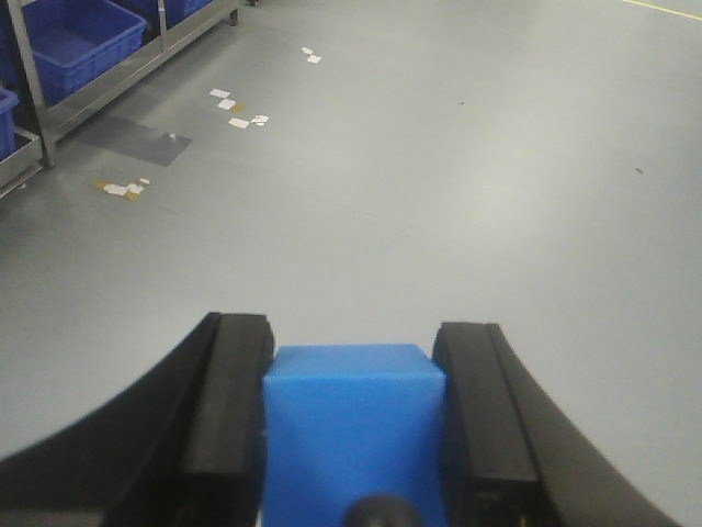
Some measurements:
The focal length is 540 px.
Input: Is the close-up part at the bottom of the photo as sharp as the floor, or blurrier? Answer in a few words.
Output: Blurrier than the floor.
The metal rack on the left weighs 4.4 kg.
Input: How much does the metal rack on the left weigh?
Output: The metal rack weighs 4.4 kg.
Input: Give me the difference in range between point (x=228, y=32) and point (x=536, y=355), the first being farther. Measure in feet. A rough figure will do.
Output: About 3 ft
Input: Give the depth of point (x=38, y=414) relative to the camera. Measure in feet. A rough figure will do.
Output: About 4 ft
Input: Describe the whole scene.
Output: A dark gripper at the bottom of the view has a bright blue object between its two fingers, above a wide, shiny grey floor. Small white and brownish scraps lie on the floor toward the left, near a metal rack holding blue bins. Part of a yellow line shows in the top right corner.
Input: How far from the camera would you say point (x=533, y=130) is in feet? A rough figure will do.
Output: About 7 ft
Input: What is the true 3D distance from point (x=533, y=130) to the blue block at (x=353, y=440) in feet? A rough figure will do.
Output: About 7 ft
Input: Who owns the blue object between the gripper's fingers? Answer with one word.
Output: Unknown
